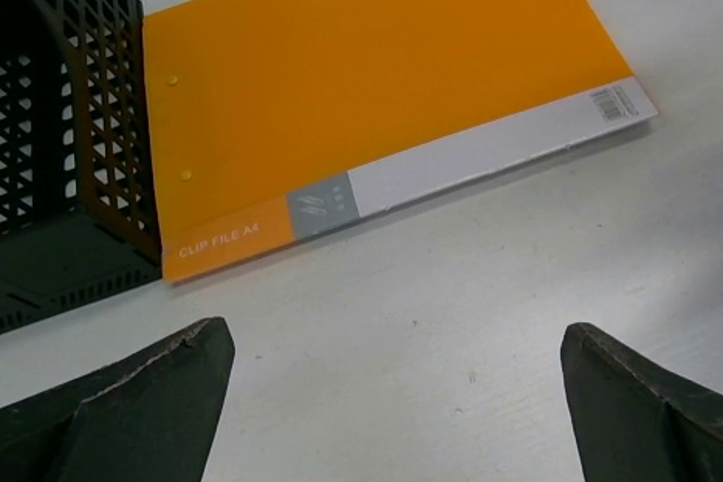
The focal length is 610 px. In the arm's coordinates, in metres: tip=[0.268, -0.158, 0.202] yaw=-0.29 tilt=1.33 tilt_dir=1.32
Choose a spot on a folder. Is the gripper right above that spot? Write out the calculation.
Folder: pixel (383, 61)
Going straight down, the gripper lands at: (460, 451)
Error right in the image ≈ -0.045 m
Error up in the image ≈ 0.257 m
Image right, in the arm's axes = (cos(yaw), sin(yaw)) = (cos(-0.29), sin(-0.29)) = (0.958, -0.286)
Image up, in the arm's axes = (-sin(yaw), cos(yaw)) = (0.286, 0.958)
Move = error right × image right + error up × image up = -0.045 × (0.958, -0.286) + 0.257 × (0.286, 0.958) = (0.030, 0.259) m
New position = tip + move = (0.268, -0.158) + (0.030, 0.259) = (0.298, 0.101) m
Distance to move = √(0.030² + 0.259²) = 0.261 m
Lined up (within 0.02 m)? 0.261 ≥ 0.02, so no
